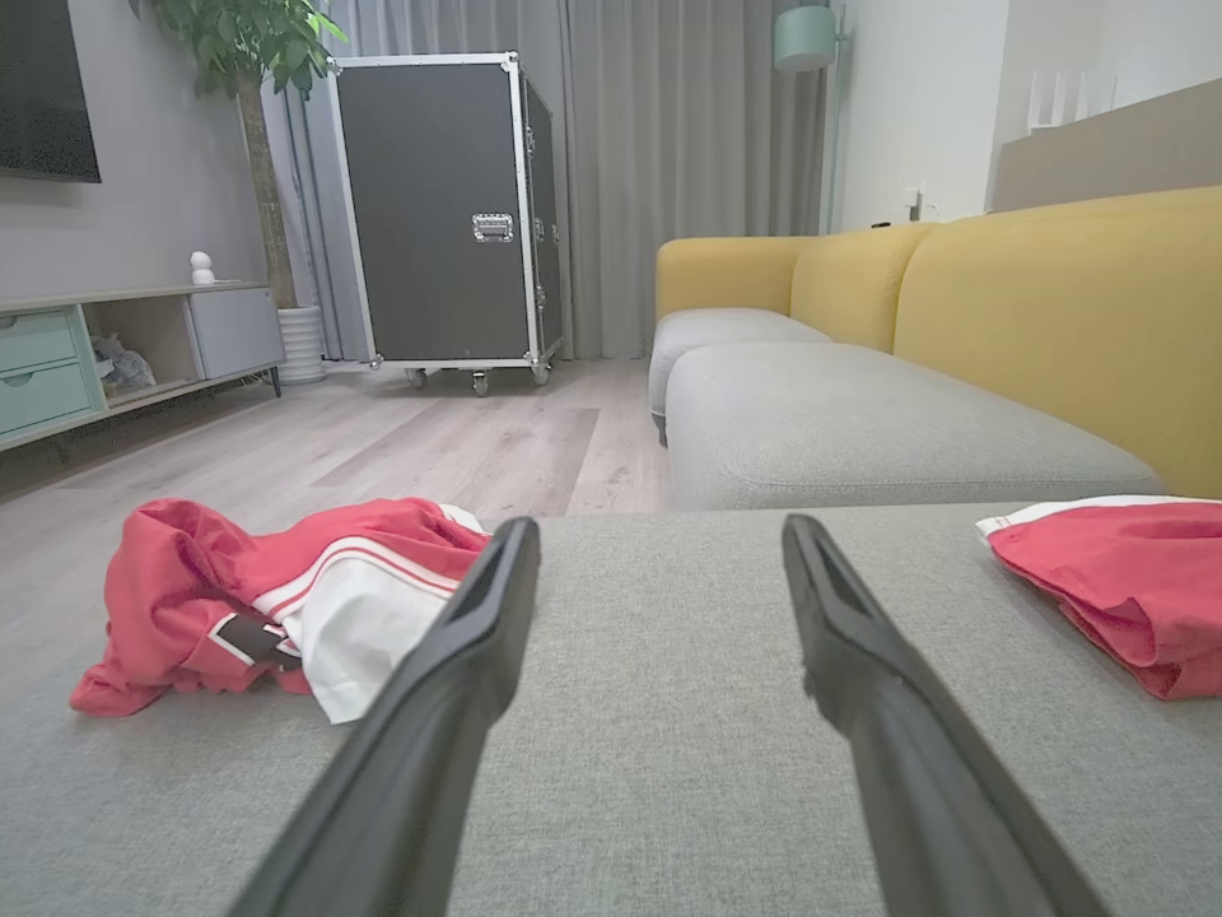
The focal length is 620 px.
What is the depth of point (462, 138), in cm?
240.2
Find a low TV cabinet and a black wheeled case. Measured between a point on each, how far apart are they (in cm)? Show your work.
Low TV cabinet: pixel (21, 369), depth: about 159.0 cm
Black wheeled case: pixel (442, 204), depth: about 248.0 cm
Gap in the image plane: about 117.5 cm
Depth gap = 248.0 - 159.0 = 89.0 cm
Straight-line distance = sqrt(gap in the image plane^2 + depth gap^2) = sqrt(117.5^2 + 89.0^2) = 147.4 cm
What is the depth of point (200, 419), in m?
2.392
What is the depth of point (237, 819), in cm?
23.1
